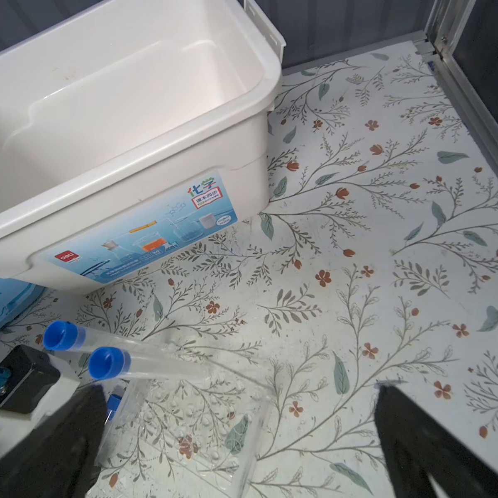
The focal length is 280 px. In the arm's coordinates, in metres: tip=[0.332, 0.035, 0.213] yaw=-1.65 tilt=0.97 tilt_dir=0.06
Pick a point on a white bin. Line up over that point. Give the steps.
White bin: pixel (96, 139)
Going straight down, the gripper lands at: (280, 401)
Offset right in the picture ≈ -0.232 m
Offset up in the picture ≈ 0.310 m
Picture right, in the arm's axes = (cos(yaw), sin(yaw)) = (cos(-1.65), sin(-1.65)) = (-0.079, -0.997)
Picture up, in the arm's axes = (-sin(yaw), cos(yaw)) = (0.997, -0.079)
Move = offset right × picture right + offset up × picture up = -0.232 × (-0.079, -0.997) + 0.310 × (0.997, -0.079) = (0.327, 0.207) m
Target = tip + move = (0.332, 0.035) + (0.327, 0.207) = (0.659, 0.242) m
Length of the move = √(0.327² + 0.207²) = 0.387 m
Lined up before the move (within 0.02 m)? 0.387 ≥ 0.02, so no
